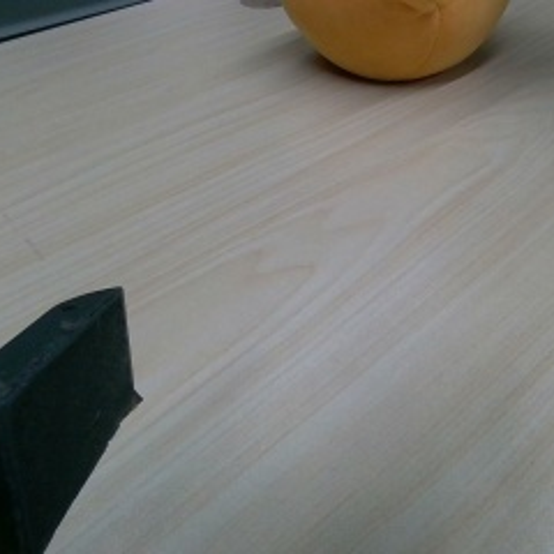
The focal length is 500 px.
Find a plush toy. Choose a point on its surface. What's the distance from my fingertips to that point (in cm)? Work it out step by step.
Where the fingertips would meet: pixel (347, 310), depth ~ 11.4 cm
Plush toy: pixel (388, 40), depth ~ 27.3 cm
Forward = object depth - fingertip depth = 27.3 - 11.4 = 15.9 cm
Right of the fingertips ~ 3.6 cm
Down from the fingertips ~ -13.7 cm
Distance = sqrt(forward**2 + right**2 + down**2) = sqrt(15.9**2 + 3.6**2 + (-13.7)**2) = 21.3 cm
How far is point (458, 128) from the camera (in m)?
0.268
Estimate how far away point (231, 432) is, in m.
0.150
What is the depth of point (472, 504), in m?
0.132
